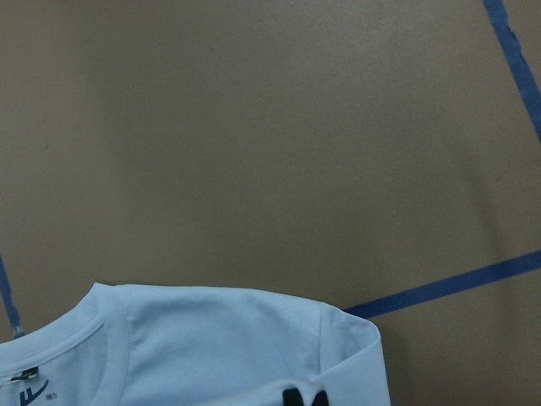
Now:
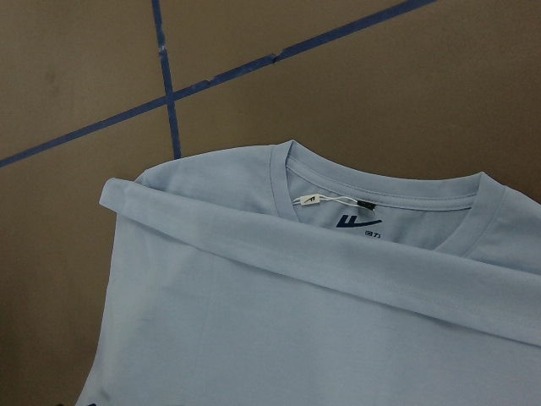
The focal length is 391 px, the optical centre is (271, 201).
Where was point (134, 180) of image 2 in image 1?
out of view
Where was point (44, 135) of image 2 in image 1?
out of view
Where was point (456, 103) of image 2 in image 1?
out of view
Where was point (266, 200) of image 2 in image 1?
out of view
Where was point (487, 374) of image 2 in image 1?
out of view
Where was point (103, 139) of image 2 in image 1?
out of view
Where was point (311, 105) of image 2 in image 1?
out of view
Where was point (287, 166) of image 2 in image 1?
out of view
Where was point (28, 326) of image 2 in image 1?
out of view
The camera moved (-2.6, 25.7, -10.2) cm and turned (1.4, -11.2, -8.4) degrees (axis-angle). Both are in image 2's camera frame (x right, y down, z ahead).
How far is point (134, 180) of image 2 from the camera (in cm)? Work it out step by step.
In image 1: out of view, so can't triangulate
Estimated depth ≈ 43.2 cm
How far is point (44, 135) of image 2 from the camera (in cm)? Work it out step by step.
In image 1: out of view, so can't triangulate
Estimated depth ≈ 49.8 cm
